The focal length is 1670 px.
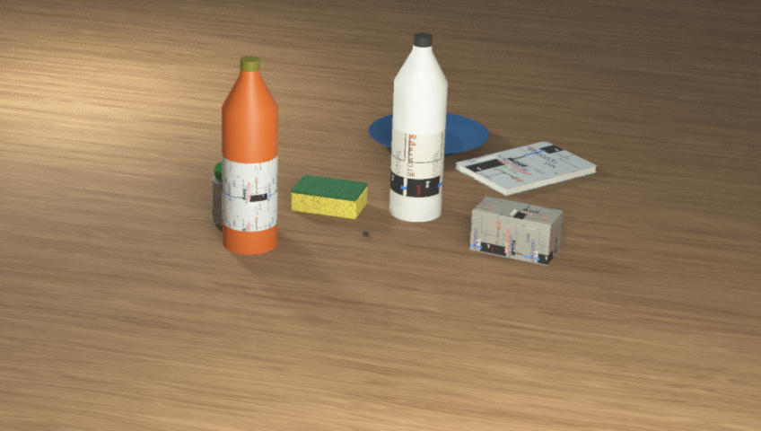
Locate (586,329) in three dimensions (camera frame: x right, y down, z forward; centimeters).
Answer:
(30.2, 16.8, 245.1)

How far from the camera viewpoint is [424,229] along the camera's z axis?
108.85 inches

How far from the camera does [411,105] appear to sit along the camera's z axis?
8.898 feet

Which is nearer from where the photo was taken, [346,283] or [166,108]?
[346,283]

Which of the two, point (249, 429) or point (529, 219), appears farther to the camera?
point (529, 219)

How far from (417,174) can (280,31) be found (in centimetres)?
107.3

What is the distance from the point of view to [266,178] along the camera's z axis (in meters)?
2.612

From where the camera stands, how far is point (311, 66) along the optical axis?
11.536 feet

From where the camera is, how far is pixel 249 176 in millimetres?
2600

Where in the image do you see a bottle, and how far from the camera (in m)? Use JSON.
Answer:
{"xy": [249, 163], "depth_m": 2.592}

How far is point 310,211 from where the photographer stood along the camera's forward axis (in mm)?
2808

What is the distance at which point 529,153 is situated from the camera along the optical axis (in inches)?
120.54

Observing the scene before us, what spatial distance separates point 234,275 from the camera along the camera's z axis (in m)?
2.583

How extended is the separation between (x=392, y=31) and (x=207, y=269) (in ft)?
4.258

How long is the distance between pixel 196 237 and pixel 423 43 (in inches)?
19.02

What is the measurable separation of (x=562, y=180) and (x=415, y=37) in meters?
0.446

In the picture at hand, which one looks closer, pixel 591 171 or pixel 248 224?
pixel 248 224

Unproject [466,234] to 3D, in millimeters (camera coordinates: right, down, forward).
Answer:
(141, 32, 2750)

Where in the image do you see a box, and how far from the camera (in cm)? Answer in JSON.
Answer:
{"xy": [516, 230], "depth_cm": 264.7}
